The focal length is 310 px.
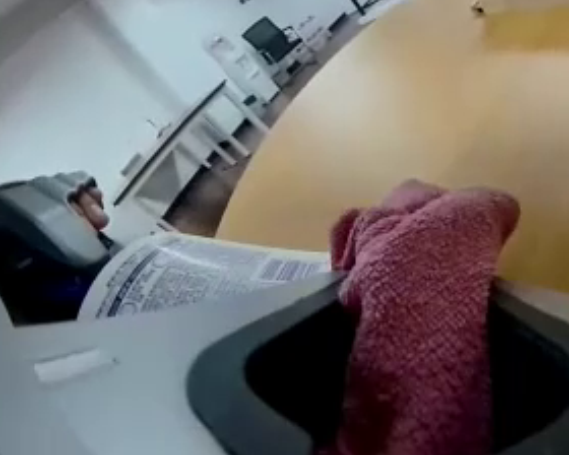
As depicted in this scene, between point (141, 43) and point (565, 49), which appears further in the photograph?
point (141, 43)

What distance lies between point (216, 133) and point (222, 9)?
1657mm

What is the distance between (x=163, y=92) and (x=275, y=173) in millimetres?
3679

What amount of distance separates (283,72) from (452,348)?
14.334ft

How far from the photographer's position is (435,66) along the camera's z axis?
10.65 inches

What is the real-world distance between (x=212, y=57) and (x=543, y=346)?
4224 mm

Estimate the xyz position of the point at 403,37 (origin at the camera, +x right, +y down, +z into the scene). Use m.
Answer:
(0.164, -0.287, 0.384)

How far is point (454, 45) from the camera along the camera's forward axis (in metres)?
0.266

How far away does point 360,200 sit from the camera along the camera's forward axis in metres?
0.251

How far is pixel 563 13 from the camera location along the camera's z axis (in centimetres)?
15.0

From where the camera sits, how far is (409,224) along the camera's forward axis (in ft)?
0.289

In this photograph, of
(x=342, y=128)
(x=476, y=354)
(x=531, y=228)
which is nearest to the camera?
(x=476, y=354)

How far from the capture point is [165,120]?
11.723ft

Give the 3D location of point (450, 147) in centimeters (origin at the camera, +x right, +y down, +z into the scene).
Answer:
(11.8, -5.5, 19.8)

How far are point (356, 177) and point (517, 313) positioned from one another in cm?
21.7

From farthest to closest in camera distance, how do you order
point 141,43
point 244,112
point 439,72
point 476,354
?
point 141,43 → point 244,112 → point 439,72 → point 476,354

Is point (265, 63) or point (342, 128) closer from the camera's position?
point (342, 128)

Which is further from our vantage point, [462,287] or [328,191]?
[328,191]

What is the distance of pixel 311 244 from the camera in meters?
0.269

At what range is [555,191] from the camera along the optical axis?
11.8cm

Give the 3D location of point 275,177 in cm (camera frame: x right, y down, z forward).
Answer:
(-1.3, -6.3, 41.0)

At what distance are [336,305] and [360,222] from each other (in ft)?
0.110

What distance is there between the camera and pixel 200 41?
352.7 cm
